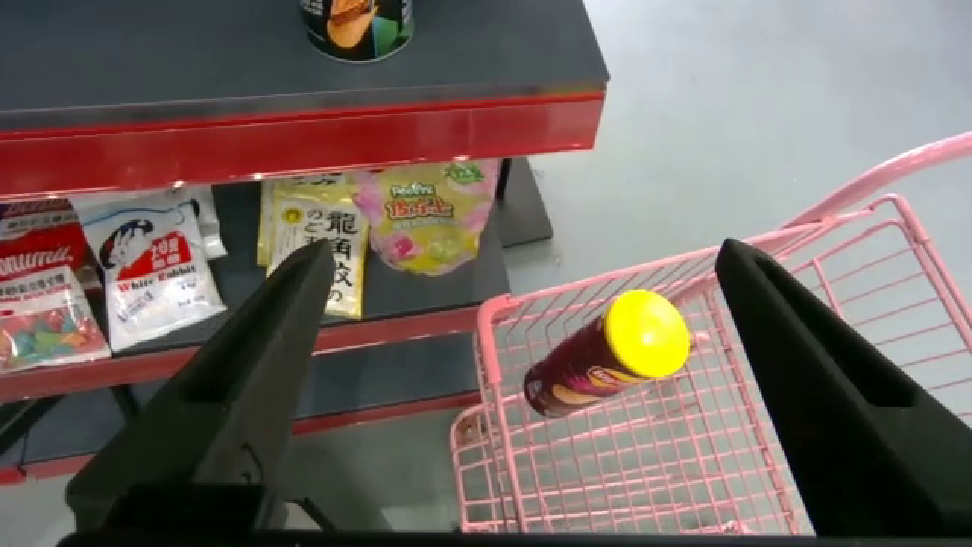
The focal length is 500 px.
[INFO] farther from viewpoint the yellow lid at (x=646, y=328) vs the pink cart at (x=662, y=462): The pink cart
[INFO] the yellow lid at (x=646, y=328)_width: 6.8 centimetres
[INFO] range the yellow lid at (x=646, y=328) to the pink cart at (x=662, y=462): 86.9 centimetres
